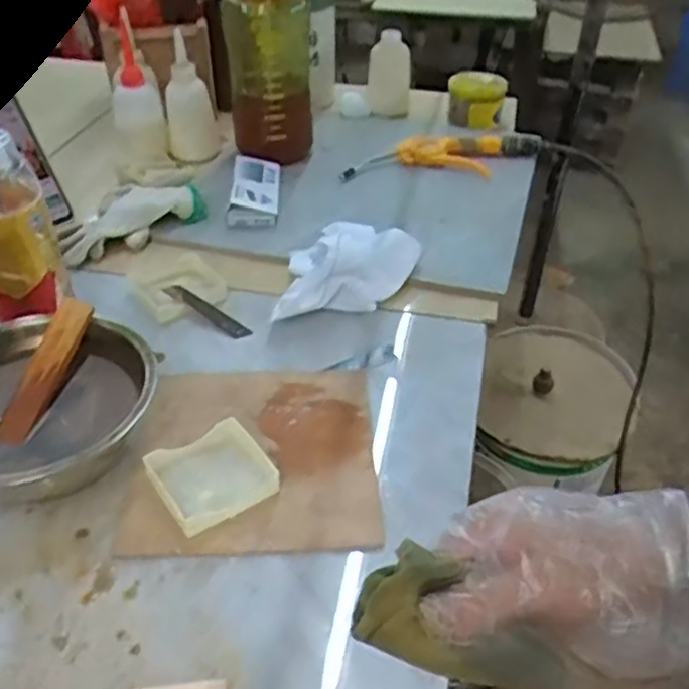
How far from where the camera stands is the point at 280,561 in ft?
1.563

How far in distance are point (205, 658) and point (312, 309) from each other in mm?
334

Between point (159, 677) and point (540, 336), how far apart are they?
1.079 metres

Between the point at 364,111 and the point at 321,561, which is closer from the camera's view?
the point at 321,561

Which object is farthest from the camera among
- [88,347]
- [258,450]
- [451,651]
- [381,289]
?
[381,289]

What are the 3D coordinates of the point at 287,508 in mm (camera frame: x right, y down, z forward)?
(-40, 116, 514)

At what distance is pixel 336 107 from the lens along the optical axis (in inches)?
42.22

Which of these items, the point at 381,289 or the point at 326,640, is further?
the point at 381,289

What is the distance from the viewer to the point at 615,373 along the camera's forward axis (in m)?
1.283

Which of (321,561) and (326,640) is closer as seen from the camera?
(326,640)

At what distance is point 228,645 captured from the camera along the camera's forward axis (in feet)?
1.415

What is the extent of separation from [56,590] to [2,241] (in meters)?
0.279

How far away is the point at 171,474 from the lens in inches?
20.23

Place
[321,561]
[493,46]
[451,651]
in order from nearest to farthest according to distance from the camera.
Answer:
[451,651] < [321,561] < [493,46]

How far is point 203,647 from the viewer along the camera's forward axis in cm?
43.0

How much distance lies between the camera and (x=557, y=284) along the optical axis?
2.179m

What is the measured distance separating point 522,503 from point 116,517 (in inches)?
11.70

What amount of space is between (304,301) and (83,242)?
0.269m

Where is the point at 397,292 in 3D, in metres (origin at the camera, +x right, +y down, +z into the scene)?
(0.053, -0.052, 0.728)

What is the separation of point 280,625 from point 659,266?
2245 mm

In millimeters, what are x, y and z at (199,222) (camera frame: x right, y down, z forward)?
(-163, -138, 816)

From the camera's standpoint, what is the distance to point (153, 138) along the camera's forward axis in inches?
37.21

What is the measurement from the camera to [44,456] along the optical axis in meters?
0.518
